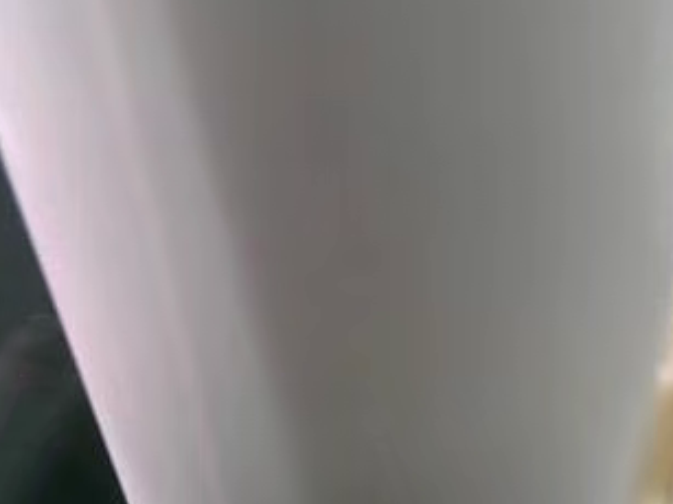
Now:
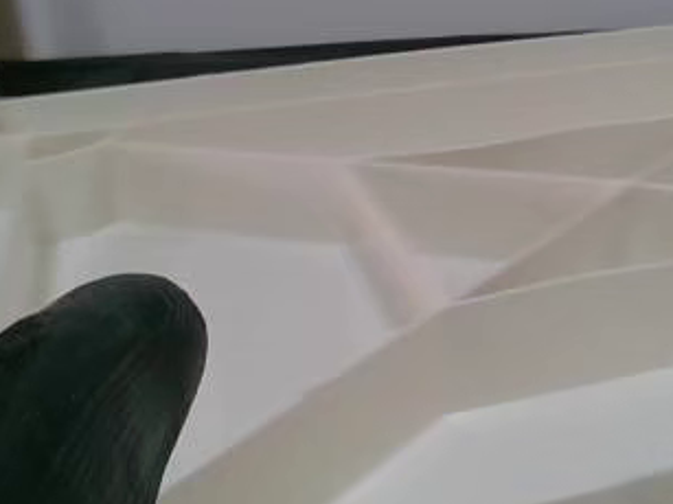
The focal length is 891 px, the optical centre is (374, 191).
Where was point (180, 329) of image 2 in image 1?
on the gripper
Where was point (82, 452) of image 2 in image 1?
on the gripper
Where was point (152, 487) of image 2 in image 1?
on the gripper
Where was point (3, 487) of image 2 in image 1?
on the gripper
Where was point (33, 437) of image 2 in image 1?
on the gripper
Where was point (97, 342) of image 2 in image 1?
on the gripper
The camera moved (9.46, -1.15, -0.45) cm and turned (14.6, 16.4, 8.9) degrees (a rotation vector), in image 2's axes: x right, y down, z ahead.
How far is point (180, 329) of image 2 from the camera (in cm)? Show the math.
Match in image 1: it moves with the camera, so can't triangulate
Estimated depth ≈ 9.5 cm
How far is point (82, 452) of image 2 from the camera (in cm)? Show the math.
Match in image 1: it moves with the camera, so can't triangulate
Estimated depth ≈ 7.0 cm
